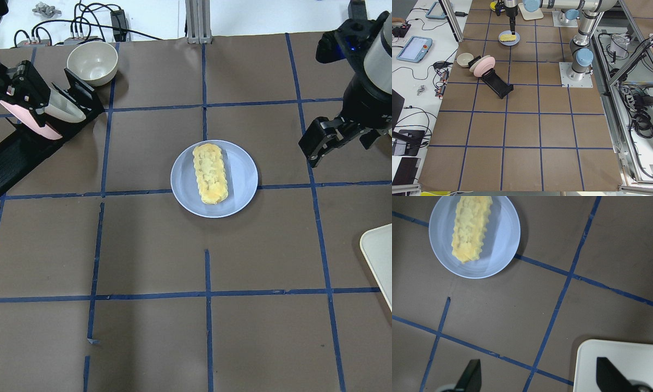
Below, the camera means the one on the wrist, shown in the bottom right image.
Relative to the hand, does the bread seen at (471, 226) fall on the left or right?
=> left
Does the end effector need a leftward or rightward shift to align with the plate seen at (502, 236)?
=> left
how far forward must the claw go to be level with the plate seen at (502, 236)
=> 28.0 cm
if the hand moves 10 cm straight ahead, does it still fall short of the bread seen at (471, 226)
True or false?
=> true
